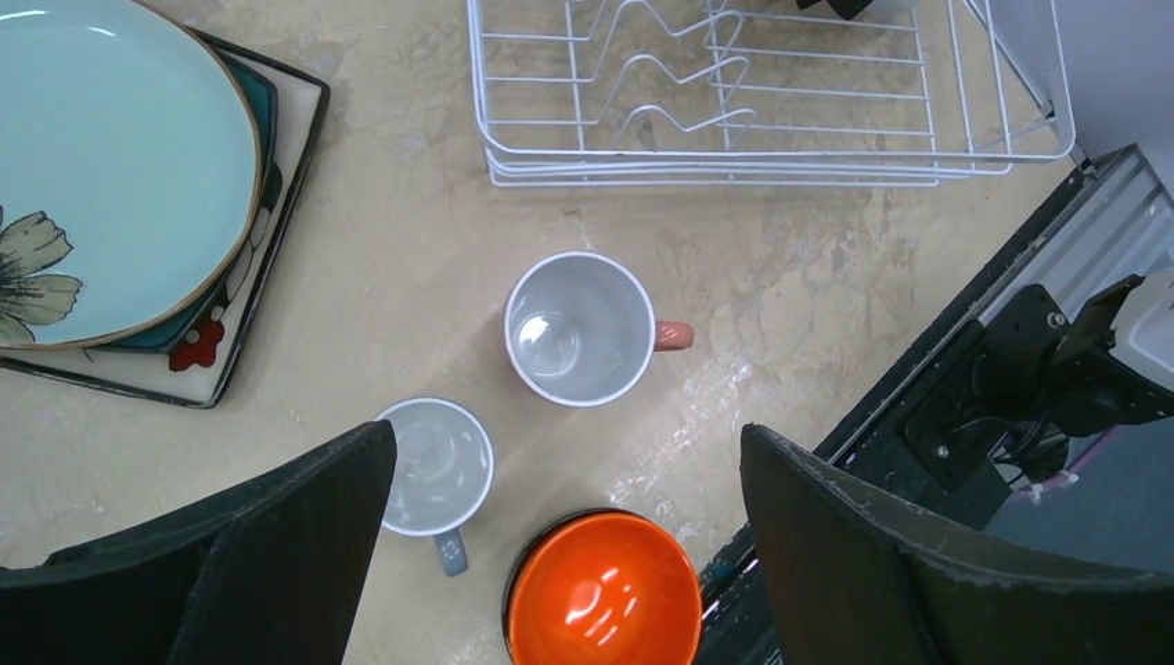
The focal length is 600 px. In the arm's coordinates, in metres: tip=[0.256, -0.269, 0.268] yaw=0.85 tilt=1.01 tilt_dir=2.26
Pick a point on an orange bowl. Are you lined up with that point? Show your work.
Orange bowl: pixel (605, 592)
Spot straight below the gripper: (487, 428)
Error right in the picture ≈ 0.070 m
Error up in the picture ≈ -0.097 m
Picture right, in the arm's axes = (cos(yaw), sin(yaw)) = (cos(0.85), sin(0.85)) = (0.660, 0.751)
Picture up, in the arm's axes = (-sin(yaw), cos(yaw)) = (-0.751, 0.660)
Move = error right × picture right + error up × picture up = 0.070 × (0.660, 0.751) + (-0.097) × (-0.751, 0.660) = (0.119, -0.011) m
New position = tip + move = (0.256, -0.269) + (0.119, -0.011) = (0.375, -0.280) m
Length of the move = √(0.119² + (-0.011)²) = 0.120 m
Lined up (within 0.02 m)? 0.120 ≥ 0.02, so no
